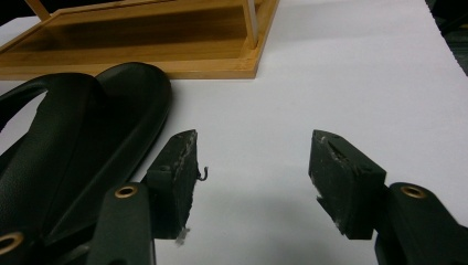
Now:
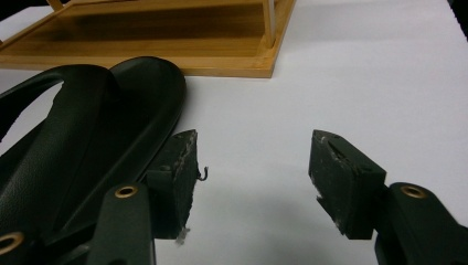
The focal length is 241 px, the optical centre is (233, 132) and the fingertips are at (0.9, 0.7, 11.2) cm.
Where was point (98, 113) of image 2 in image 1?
[83, 119]
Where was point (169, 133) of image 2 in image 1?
[156, 135]
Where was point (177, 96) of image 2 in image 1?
[162, 100]
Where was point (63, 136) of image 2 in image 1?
[47, 143]
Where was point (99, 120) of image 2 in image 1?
[86, 127]
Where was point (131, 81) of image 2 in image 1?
[117, 87]
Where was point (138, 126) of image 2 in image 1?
[124, 130]
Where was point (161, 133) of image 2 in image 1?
[148, 135]
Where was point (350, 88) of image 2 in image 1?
[333, 86]
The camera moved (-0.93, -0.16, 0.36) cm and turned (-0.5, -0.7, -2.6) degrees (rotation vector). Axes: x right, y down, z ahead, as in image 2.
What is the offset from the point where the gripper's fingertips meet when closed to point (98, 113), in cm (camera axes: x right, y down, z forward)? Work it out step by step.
Same point in image 1: (83, 119)
Lens distortion: small, but the shift is too small to rely on once the turn is undone
Depth by eye: about 15.4 cm
Right of the camera = (x - centre x) * depth / focal length = (98 - 233) * 15.4 / 241 = -8.6 cm
Down from the camera = (y - centre y) * depth / focal length = (113 - 132) * 15.4 / 241 = -1.2 cm
From the fingertips = (right, down, depth) - fingertips = (-8.6, -1.2, 15.4) - (0.9, 0.7, 11.2) = (-9.5, -1.9, 4.2) cm
Between the fingers? no
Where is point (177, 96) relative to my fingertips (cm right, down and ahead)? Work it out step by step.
Same point in image 1: (162, 100)
Lens distortion: small
With the camera's turn undone = (162, 100) rotated by (0.5, 0.7, 2.6) degrees = (167, 95)
Disparity in x = 167 - 177 = -10 px
Pixels from centre = 167 - 233 = -66 px
Depth = (focal length * move right - pixels from centre * move ahead) / disparity = (241 * (-0.93) - (-66) * 0.36) / (-10) = (-224.13 - (-23.76)) / (-10) = -200.37 / (-10) = 20.0 cm
Right of the camera = (x - centre x) * depth / focal length = (177 - 233) * 20.0 / 241 = -4.6 cm
Down from the camera = (y - centre y) * depth / focal length = (96 - 132) * 20.0 / 241 = -3.0 cm
From the fingertips = (right, down, depth) - fingertips = (-4.6, -3.0, 20.0) - (0.9, 0.7, 11.2) = (-5.5, -3.7, 8.8) cm
Between the fingers? no
